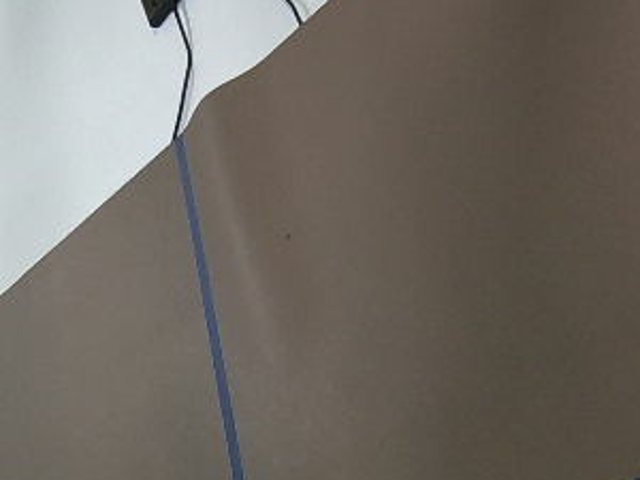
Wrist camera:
### Could you tell me how far apart the spot at (596, 244) and the spot at (502, 52) really are?
[A] 6.5 cm [B] 4.4 cm [C] 14.1 cm [D] 9.5 cm
C

### How far apart, point to point, are the spot at (638, 284) and the spot at (52, 451)?
[A] 92.9 cm [B] 52.9 cm [C] 30.1 cm
B

### Please report the distance between the lens and the spot at (52, 451).
[A] 145.3 cm [B] 26.2 cm [C] 46.4 cm [D] 82.1 cm
D

### The spot at (638, 284) is how far from the camera?
[A] 123.8 cm [B] 31.4 cm [C] 78.4 cm [D] 49.6 cm
D

